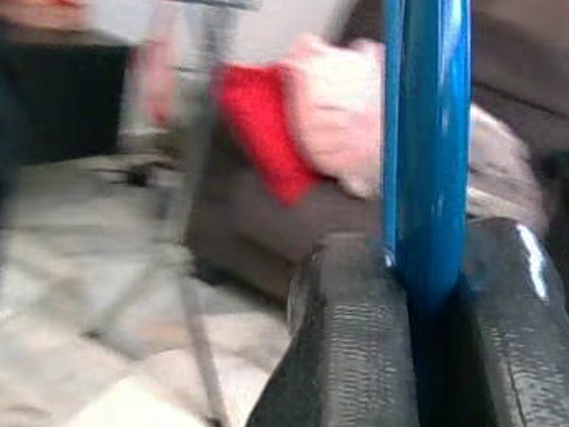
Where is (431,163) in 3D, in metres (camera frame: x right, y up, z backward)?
(0.016, 0.005, -0.072)

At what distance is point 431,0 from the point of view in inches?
2.79

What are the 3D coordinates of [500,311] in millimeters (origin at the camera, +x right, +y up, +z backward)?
(23, -10, -67)

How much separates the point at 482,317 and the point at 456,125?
0.071ft

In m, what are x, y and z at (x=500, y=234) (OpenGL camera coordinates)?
(0.028, -0.003, -0.083)

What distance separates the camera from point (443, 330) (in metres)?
0.075

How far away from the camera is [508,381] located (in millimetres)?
60

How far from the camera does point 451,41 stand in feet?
0.239

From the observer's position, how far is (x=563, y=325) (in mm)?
66

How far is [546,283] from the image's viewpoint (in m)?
0.074

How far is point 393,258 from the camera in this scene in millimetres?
79

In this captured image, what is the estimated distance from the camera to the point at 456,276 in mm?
75

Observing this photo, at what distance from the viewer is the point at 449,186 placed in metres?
0.073
